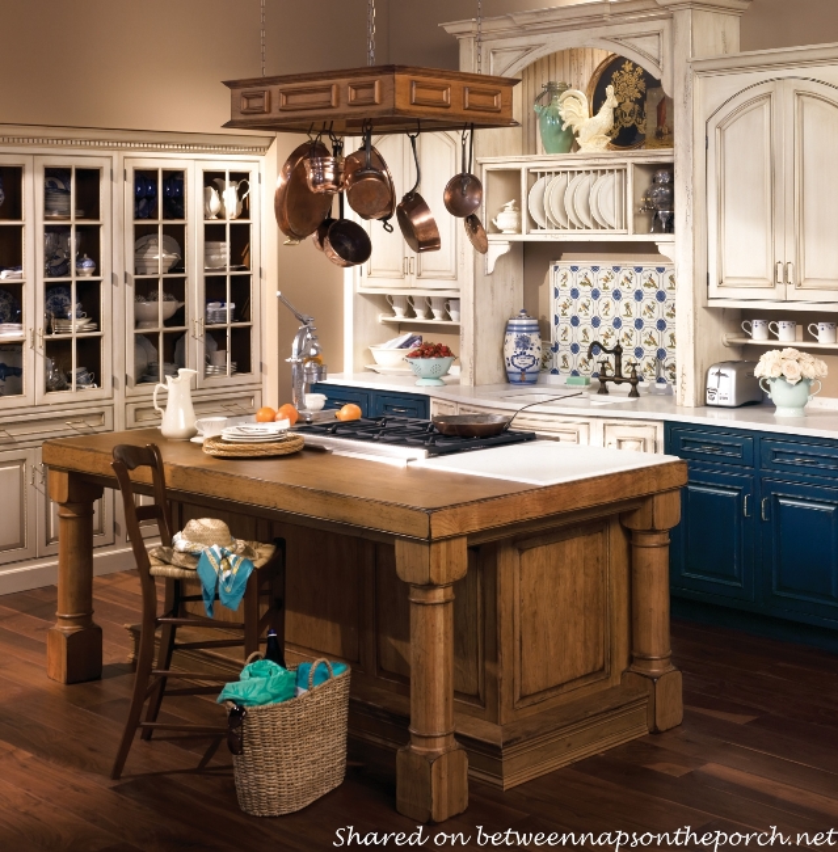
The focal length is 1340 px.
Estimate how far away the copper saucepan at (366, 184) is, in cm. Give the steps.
Edge pixels: (364, 134), (391, 231)
Real size ≈ 31.3 cm
Size in pixels = √((391 − 364)² + (231 − 134)²) = 101 px
Distance from the camera = focal length × real size ÷ size in pixels = 1340 × 31.3 ÷ 101 = 415.3 cm
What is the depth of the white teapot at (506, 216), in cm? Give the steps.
Edge pixels: (511, 199), (511, 234)
Real size ≈ 17.6 cm
Size in pixels = 234 − 199 = 35 px
Distance from the camera = focal length × real size ÷ size in pixels = 1340 × 17.6 ÷ 35 = 673.8 cm
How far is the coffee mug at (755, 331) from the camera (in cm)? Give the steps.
Edge pixels: (741, 328), (769, 328)
Real size ≈ 12.5 cm
Size in pixels = 769 − 741 = 28 px
Distance from the camera = focal length × real size ÷ size in pixels = 1340 × 12.5 ÷ 28 = 598.2 cm
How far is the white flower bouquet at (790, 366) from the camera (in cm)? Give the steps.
Edge pixels: (759, 360), (827, 373)
Real size ≈ 29.5 cm
Size in pixels = √((827 − 759)² + (373 − 360)²) = 69 px
Distance from the camera = focal length × real size ÷ size in pixels = 1340 × 29.5 ÷ 69 = 572.9 cm
